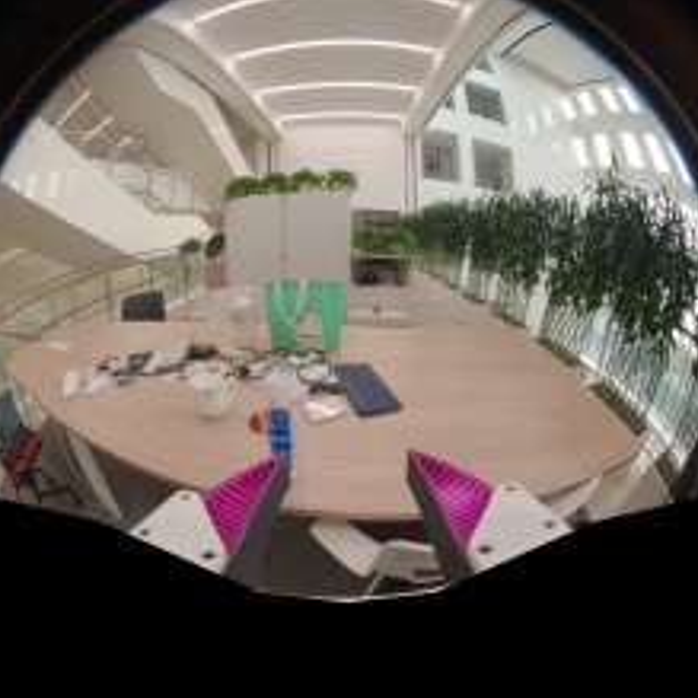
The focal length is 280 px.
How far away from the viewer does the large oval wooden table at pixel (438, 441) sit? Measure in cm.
59.3

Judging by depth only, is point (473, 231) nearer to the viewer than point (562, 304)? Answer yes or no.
No.

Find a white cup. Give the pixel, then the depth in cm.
(208, 393), 60.2 centimeters

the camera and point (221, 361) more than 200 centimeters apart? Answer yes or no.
No.

